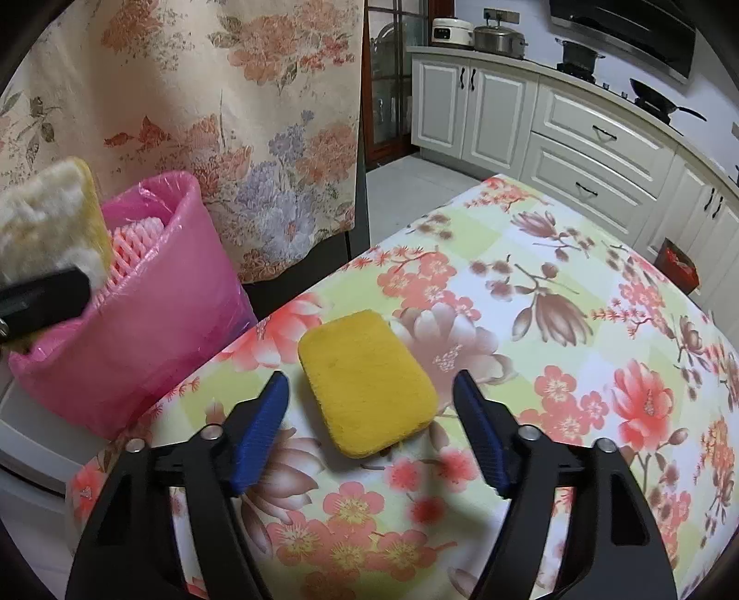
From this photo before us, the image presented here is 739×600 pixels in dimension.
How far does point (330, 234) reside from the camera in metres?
0.539

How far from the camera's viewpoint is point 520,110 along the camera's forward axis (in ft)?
3.360

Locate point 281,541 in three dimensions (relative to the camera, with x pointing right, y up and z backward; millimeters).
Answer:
(-44, -117, -99)

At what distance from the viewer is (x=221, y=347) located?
0.628 feet

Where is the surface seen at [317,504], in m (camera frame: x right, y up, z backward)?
(-0.027, -0.098, -0.113)

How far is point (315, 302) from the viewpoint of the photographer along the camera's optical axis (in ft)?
0.633

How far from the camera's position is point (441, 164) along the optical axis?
163.4 cm

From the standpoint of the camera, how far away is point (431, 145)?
5.164 feet

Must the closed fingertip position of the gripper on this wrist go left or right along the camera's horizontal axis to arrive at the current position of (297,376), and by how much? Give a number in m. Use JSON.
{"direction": "left", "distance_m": 0.044}

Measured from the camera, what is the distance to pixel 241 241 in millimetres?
365

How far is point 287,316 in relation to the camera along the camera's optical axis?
18.6 centimetres

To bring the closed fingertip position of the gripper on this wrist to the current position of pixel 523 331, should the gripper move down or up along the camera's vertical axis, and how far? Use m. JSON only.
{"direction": "up", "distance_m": 0.019}

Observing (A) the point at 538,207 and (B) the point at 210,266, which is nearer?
(B) the point at 210,266

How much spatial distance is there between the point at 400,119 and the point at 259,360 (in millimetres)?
2041

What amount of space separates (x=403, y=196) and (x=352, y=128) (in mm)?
1043

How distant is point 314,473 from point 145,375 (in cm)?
12.4

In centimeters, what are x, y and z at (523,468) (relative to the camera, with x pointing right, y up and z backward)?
(4.1, -4.5, -6.0)

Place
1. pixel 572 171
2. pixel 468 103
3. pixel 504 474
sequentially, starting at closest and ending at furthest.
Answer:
pixel 504 474 → pixel 572 171 → pixel 468 103

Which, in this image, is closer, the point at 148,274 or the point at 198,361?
the point at 148,274

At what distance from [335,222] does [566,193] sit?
129.3cm

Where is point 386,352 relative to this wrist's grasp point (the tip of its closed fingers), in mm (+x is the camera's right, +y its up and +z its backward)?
(6, 14, -3)

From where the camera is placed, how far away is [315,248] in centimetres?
55.9

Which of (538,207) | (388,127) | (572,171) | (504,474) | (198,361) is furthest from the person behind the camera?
(388,127)

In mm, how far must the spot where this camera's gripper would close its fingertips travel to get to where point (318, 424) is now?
41

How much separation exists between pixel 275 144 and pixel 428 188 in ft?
4.191

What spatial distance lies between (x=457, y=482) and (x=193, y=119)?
393 millimetres

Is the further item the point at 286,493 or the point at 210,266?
the point at 210,266
